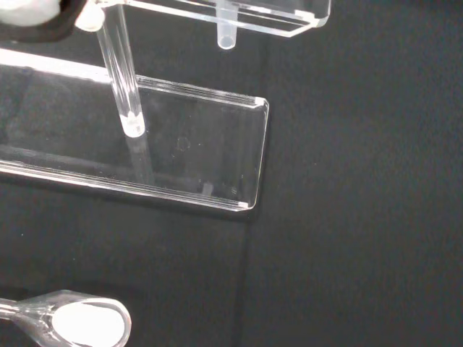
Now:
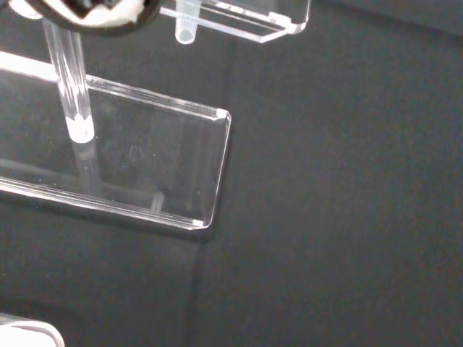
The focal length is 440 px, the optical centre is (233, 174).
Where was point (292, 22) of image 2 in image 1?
[315, 17]
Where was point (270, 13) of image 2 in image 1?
[296, 11]
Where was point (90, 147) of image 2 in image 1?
[142, 140]
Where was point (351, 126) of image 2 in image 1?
[388, 106]
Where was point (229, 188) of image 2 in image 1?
[270, 172]
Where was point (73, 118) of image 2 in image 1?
[126, 115]
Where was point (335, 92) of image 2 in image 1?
[370, 74]
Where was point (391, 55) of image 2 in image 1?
[426, 33]
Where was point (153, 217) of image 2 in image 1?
[202, 201]
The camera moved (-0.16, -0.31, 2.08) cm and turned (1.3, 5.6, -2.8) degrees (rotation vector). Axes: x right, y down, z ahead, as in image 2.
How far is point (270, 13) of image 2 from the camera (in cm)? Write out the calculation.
Same point in image 1: (296, 11)
Lens distortion: small
With the camera's turn undone = (296, 11) rotated by (-1.3, -5.6, 2.8) degrees = (260, 26)
Parallax in y = 26 − 13 = 13 px
Pixels from centre = 26 − 174 = -148 px
Depth = (focal length × move down − pixels from centre × move ahead) ÷ parallax = (440 × (-0.31) − (-148) × 2.08) ÷ 13 = (-136.4 − (-307.84)) ÷ 13 = 171.44 ÷ 13 = 13.2 cm
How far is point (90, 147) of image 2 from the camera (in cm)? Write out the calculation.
Same point in image 1: (142, 140)
Lens distortion: small
With the camera's turn undone = (142, 140) rotated by (-1.3, -5.6, 2.8) degrees = (98, 144)
Parallax in x = 98 − 90 = 8 px, too small to triangulate
Estimated depth ≈ 30.4 cm
